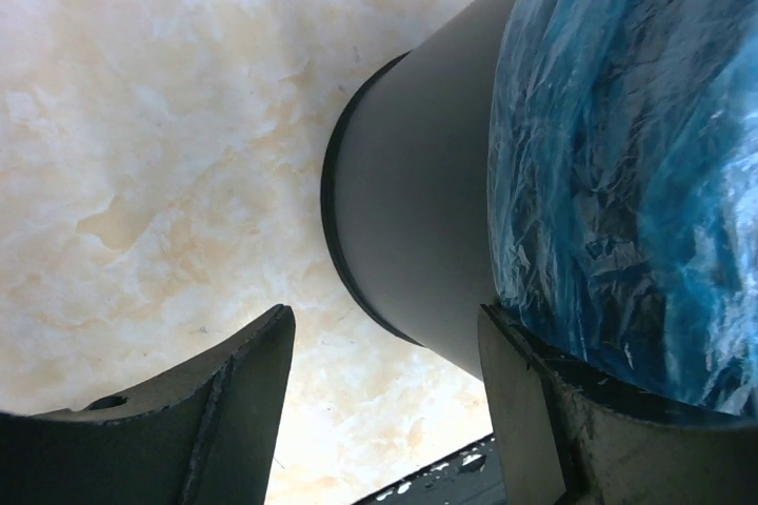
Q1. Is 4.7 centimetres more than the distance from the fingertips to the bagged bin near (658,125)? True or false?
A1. False

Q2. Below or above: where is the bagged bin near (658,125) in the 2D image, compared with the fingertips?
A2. Above

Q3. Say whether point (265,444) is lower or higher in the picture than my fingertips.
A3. Lower

